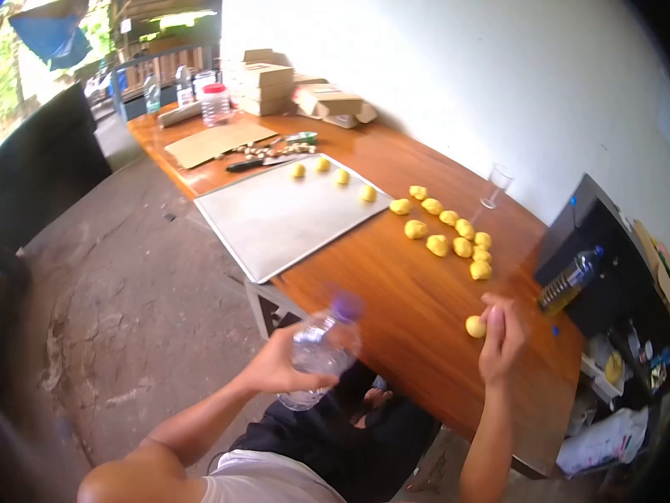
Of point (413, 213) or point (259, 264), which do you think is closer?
point (259, 264)

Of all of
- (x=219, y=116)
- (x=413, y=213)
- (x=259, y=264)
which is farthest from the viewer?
(x=219, y=116)

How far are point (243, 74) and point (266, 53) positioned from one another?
0.380m

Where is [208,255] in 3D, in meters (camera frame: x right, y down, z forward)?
(-0.778, 0.025, 1.463)

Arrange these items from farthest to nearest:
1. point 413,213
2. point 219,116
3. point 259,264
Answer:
point 219,116, point 413,213, point 259,264

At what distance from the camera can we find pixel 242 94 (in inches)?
39.98

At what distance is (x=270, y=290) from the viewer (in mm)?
756

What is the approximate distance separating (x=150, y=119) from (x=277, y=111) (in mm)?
674

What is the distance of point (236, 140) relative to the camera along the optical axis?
2.786 ft

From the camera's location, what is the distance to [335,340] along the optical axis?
35.0 centimetres

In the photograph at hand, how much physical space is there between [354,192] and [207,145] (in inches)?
22.50

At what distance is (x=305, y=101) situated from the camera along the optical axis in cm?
90.7

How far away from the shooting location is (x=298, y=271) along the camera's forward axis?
1.684 feet

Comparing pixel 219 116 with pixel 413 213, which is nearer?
pixel 413 213

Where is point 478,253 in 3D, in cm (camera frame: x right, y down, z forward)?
(37.6, 0.6, 60.2)

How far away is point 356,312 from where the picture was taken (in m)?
0.459

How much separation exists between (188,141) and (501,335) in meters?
1.104

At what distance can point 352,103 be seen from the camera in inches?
37.12

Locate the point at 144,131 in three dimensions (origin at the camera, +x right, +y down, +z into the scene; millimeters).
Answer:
(-909, -587, 896)

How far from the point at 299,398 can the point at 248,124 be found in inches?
41.67

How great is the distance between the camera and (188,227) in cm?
162.6

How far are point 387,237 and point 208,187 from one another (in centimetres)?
50.6
